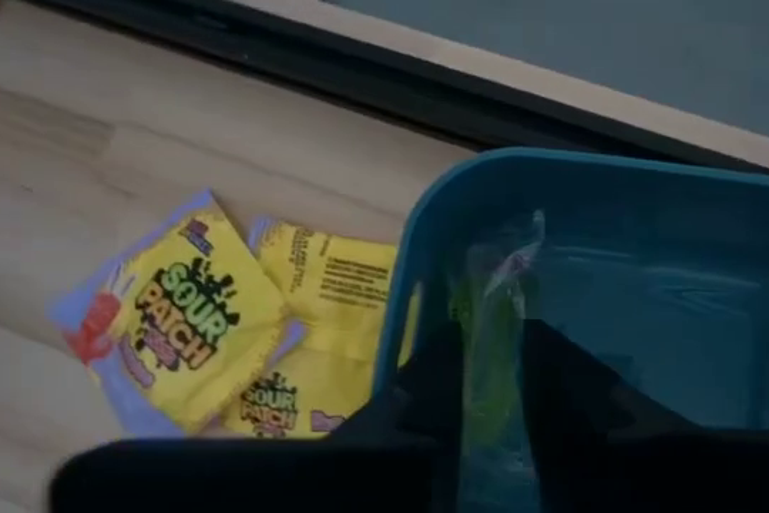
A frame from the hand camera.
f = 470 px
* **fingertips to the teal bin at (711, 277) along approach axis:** 5 centimeters
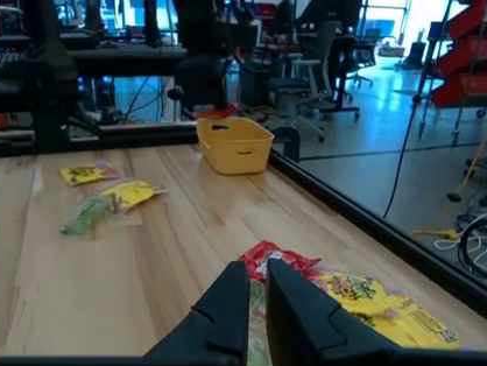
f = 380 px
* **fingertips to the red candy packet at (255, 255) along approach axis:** 25 centimeters
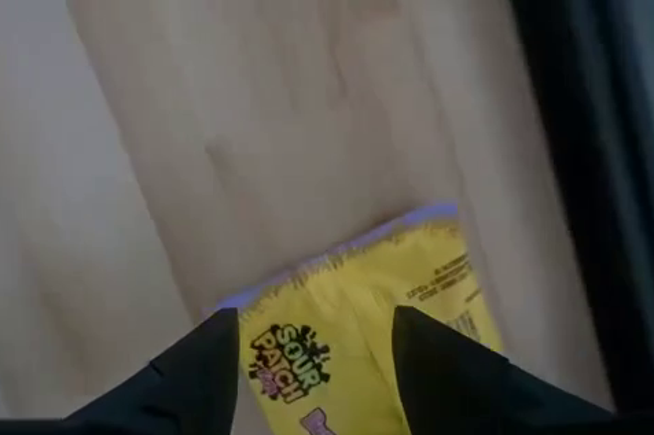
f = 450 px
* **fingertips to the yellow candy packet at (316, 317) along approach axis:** 2 centimeters
